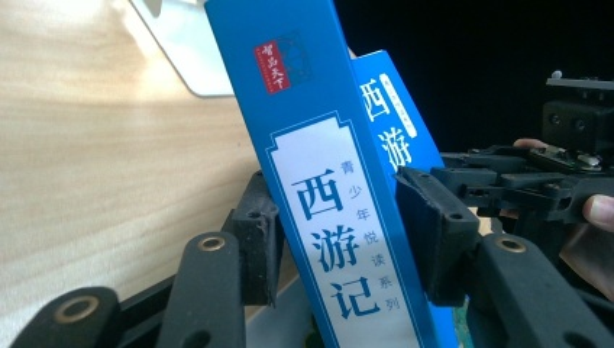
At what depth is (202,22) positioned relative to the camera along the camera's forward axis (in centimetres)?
32.3

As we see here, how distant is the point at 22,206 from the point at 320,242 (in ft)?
0.49

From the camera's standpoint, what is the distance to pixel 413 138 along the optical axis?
20.4 centimetres

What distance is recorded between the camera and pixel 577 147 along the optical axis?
21.3cm

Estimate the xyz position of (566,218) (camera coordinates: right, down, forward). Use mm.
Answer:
(152, 26, 183)

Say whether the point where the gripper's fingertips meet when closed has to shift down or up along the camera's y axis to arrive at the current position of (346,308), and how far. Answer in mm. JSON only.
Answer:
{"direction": "down", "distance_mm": 29}

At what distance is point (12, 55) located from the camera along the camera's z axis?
184 millimetres

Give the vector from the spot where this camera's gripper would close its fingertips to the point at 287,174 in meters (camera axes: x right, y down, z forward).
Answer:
(-0.015, -0.007, -0.031)

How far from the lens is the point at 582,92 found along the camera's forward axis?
213 millimetres

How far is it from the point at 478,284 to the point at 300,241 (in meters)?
0.04

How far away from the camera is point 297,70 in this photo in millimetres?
77

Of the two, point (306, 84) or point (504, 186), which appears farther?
point (504, 186)

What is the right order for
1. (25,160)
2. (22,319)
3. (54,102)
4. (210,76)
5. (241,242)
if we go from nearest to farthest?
(241,242)
(22,319)
(25,160)
(54,102)
(210,76)

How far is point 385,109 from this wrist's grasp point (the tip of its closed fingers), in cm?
10.6

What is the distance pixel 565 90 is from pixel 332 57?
0.24 meters

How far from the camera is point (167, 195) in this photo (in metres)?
0.19

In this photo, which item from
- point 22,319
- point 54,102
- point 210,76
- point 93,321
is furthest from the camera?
point 210,76

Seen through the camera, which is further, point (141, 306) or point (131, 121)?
point (131, 121)

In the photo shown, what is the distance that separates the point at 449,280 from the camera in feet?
0.25

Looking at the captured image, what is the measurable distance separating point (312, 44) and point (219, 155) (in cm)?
17.3

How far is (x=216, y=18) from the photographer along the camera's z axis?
7.7 centimetres

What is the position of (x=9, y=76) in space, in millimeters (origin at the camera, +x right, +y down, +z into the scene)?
(-169, -55, 177)

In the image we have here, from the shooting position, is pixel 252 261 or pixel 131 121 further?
pixel 131 121

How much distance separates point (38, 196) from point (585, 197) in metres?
0.30

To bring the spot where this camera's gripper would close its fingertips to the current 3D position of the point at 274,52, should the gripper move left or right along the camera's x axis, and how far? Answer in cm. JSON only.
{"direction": "left", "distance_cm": 1.8}

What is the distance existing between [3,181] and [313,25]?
6.52 inches

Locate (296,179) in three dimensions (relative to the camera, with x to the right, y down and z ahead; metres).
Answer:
(-0.003, 0.001, 0.082)
